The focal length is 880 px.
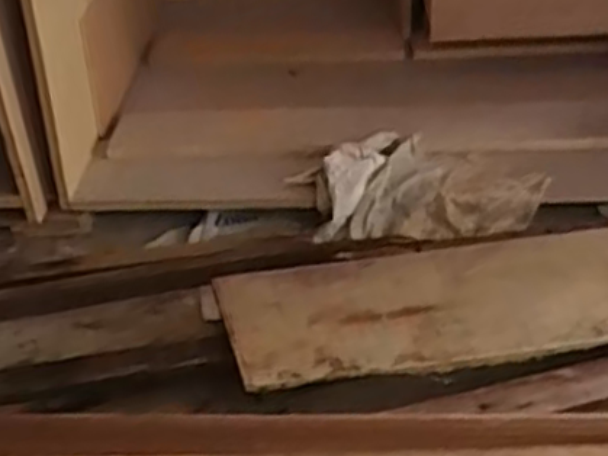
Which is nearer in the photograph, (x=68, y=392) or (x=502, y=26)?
(x=68, y=392)

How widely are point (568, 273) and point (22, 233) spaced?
26.29 inches

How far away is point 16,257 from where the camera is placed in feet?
3.543

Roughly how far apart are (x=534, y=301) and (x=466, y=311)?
0.072 metres

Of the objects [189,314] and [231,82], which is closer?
[189,314]

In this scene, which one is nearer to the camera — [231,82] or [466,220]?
[466,220]

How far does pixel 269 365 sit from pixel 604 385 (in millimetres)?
324

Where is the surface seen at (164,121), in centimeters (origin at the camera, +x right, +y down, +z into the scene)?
(-19.5, -14.9, 122.6)

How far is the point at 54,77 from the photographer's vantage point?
115.6 centimetres

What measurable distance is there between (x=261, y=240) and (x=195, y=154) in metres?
0.180

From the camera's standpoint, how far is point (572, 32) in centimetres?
139.4

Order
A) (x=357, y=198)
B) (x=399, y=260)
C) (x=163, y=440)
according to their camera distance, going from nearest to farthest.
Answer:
(x=163, y=440) → (x=399, y=260) → (x=357, y=198)

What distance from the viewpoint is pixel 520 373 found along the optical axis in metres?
0.855

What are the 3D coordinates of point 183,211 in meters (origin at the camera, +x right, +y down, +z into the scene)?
(-0.155, -0.021, 1.125)

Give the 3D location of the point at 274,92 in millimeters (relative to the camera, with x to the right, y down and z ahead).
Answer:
(-45, -211, 1365)

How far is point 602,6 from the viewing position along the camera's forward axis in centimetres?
137.0

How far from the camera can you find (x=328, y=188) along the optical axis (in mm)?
1100

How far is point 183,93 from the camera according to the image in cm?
128.4

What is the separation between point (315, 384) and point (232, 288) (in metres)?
0.136

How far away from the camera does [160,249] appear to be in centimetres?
106.4

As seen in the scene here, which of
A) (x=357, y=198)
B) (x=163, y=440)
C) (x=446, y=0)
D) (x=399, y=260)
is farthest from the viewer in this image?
(x=446, y=0)

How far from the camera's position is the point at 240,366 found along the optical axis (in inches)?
32.88

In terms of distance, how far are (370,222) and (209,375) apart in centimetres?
33.0
